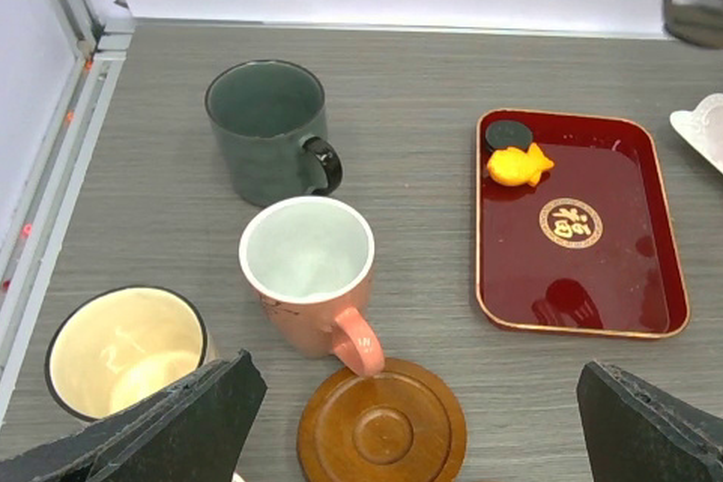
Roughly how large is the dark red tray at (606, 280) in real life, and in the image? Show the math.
Actual size: about 16.6 cm
Edges: (477, 223), (671, 223)
Size in the image = 671 - 477 = 194 px
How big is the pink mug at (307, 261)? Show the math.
Actual size: about 11.1 cm
Edges: (301, 196), (316, 356)
Size in the image = sqrt((316 - 301)^2 + (356 - 196)^2) = 161 px
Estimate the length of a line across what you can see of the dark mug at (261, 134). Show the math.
Actual size: about 8.2 cm
Edges: (219, 144), (326, 119)
Size in the image = sqrt((326 - 219)^2 + (144 - 119)^2) = 110 px
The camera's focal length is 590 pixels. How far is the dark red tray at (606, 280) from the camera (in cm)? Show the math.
Distance from the camera = focal length * actual size / size in the image = 590 * 16.6 / 194 = 50.5 cm
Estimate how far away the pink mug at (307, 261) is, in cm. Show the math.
Distance from the camera = focal length * actual size / size in the image = 590 * 11.1 / 161 = 40.7 cm
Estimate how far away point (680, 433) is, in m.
0.095
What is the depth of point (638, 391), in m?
0.118
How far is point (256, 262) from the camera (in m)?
0.367
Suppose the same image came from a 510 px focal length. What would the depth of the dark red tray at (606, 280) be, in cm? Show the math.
Distance from the camera = focal length * actual size / size in the image = 510 * 16.6 / 194 = 43.6 cm
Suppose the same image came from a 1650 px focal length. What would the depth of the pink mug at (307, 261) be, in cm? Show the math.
Distance from the camera = focal length * actual size / size in the image = 1650 * 11.1 / 161 = 113.8 cm
